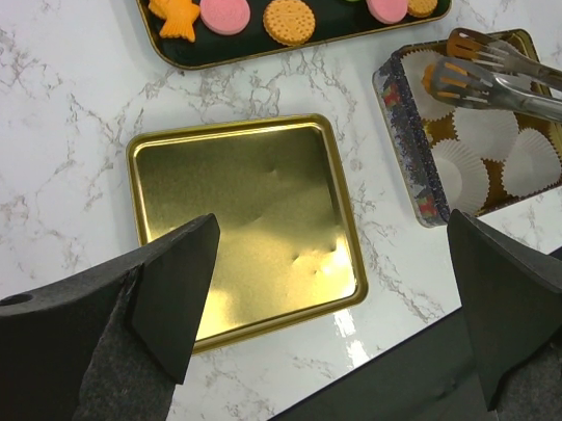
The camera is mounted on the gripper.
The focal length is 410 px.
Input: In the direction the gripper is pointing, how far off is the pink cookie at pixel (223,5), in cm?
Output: 27.0 cm or so.
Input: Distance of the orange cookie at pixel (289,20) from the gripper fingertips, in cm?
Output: 28.6 cm away.
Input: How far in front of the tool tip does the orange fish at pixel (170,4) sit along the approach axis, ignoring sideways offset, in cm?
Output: 24.9 cm forward.
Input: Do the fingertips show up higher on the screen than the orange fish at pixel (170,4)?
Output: No.
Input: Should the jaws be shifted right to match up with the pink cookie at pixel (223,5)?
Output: No
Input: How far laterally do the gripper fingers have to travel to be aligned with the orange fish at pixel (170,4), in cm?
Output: I'd say 13.8 cm left.
